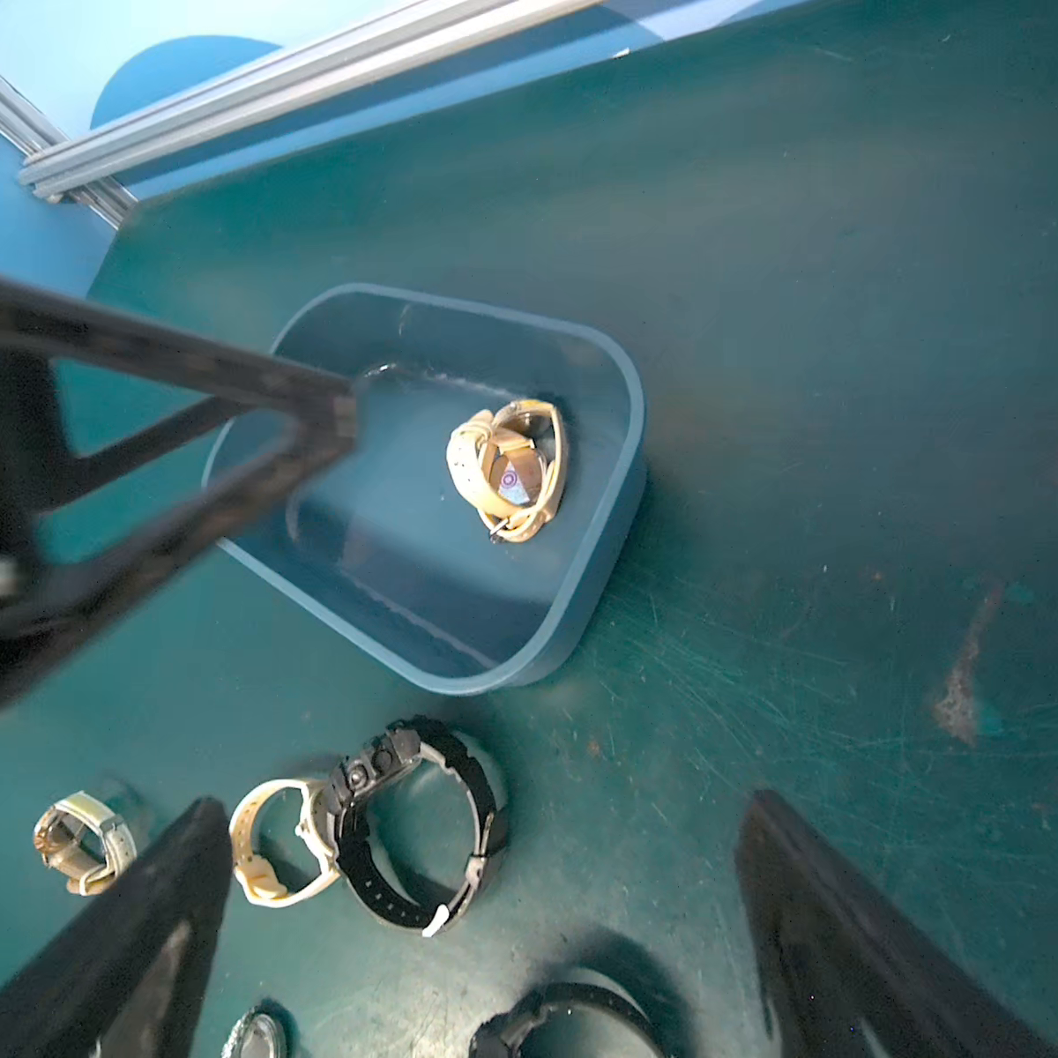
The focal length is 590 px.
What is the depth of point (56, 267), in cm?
71.9
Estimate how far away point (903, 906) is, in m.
0.20
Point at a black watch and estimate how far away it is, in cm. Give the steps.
Position in the image: (419, 740)
Opposite edges: (346, 880), (486, 775)
Size in the image = √((486 − 346)² + (880 − 775)²) = 175 px
Real size ≈ 8.1 cm
Depth = focal length × real size ÷ size in the image = 590 × 8.1 ÷ 175 = 27.3 cm
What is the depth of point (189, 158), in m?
0.65
